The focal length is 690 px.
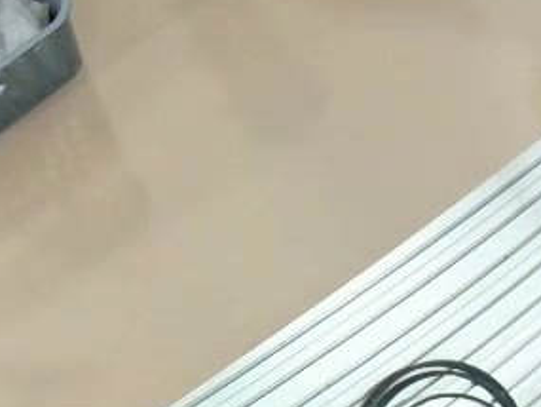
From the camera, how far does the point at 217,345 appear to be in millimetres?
516

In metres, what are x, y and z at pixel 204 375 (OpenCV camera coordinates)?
(-0.049, 0.131, 0.514)

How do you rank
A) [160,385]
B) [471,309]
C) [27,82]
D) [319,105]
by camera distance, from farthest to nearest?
[471,309], [319,105], [160,385], [27,82]

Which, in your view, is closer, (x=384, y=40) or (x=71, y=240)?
(x=71, y=240)

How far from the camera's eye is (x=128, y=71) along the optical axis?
1.725ft

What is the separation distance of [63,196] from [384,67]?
27.6 centimetres

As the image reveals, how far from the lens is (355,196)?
1.766ft

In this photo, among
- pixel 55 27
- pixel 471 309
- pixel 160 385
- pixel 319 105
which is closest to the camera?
pixel 55 27

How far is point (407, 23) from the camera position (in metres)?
0.557

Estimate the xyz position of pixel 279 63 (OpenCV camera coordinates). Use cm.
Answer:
(0.9, -11.1, 54.1)

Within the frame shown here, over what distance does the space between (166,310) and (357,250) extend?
156 millimetres

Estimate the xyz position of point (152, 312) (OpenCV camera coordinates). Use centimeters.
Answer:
(-8.9, 8.3, 51.2)

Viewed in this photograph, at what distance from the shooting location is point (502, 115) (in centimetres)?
56.1

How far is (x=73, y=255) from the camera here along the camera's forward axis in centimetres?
50.8

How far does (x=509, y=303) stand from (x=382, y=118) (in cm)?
28.0

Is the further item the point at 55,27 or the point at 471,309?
the point at 471,309

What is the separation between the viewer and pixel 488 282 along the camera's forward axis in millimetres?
697

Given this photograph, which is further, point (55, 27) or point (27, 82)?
point (27, 82)

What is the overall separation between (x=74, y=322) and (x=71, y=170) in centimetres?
11.8

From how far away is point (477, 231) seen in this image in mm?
699

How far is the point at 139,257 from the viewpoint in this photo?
1.688 ft

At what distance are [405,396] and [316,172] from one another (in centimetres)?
27.4

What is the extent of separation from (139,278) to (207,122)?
0.131 metres
